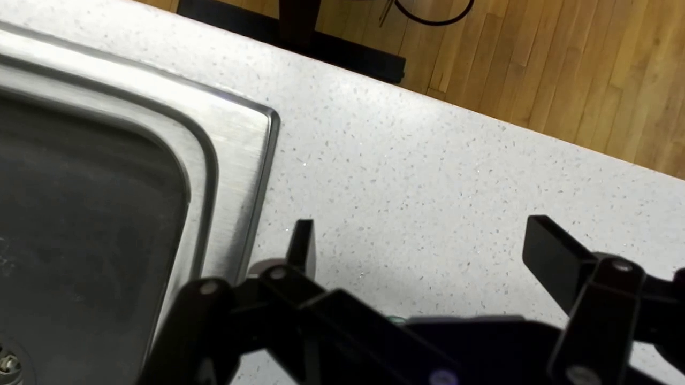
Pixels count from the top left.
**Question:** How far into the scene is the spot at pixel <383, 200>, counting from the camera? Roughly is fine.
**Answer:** That's 306 millimetres.

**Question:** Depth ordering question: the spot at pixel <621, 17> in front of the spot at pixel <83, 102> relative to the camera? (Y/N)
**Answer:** N

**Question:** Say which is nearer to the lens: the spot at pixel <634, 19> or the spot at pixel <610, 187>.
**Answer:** The nearer one is the spot at pixel <610, 187>.

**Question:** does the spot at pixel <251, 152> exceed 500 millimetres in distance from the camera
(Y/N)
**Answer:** N

